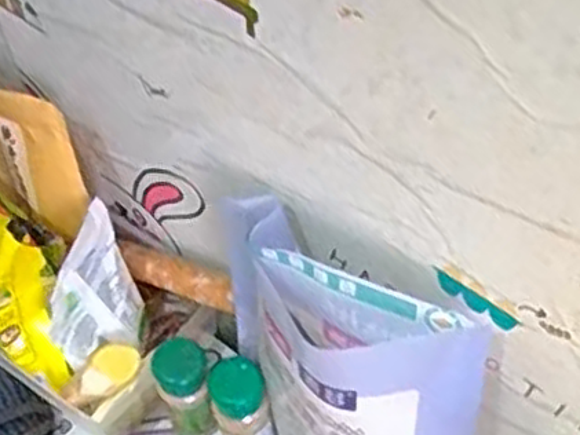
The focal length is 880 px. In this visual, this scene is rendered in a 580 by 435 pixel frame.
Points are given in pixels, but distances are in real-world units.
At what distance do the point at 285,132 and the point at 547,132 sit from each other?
0.526 ft

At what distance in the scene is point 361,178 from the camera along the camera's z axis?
0.43 meters

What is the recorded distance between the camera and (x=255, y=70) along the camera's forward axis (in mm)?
435

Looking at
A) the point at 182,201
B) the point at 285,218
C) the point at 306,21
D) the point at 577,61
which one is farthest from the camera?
the point at 182,201

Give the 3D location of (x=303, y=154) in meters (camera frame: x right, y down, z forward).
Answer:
(0.007, -0.032, 0.458)

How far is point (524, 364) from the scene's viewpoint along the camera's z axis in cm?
44.2

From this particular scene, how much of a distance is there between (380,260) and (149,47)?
17.3cm

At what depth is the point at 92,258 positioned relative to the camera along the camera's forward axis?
602mm

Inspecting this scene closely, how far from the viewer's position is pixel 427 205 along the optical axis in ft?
1.33

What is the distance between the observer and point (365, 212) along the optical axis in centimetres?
44.8

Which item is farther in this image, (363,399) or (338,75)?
(363,399)

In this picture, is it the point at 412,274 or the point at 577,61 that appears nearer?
the point at 577,61

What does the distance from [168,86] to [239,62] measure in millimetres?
81

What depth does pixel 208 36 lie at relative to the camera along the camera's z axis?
1.442 ft

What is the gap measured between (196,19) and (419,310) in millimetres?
178

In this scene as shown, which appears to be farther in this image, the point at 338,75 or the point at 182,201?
the point at 182,201

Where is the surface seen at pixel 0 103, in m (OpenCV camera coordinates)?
(-0.208, -0.082, 0.628)

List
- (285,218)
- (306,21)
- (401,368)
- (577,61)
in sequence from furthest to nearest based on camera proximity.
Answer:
(285,218) → (401,368) → (306,21) → (577,61)

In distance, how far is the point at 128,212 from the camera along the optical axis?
709 mm

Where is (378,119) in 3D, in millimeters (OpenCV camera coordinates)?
(39, -43, 390)

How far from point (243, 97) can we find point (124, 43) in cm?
9.1

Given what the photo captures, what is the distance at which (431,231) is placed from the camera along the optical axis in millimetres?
418

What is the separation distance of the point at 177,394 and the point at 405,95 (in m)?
0.32
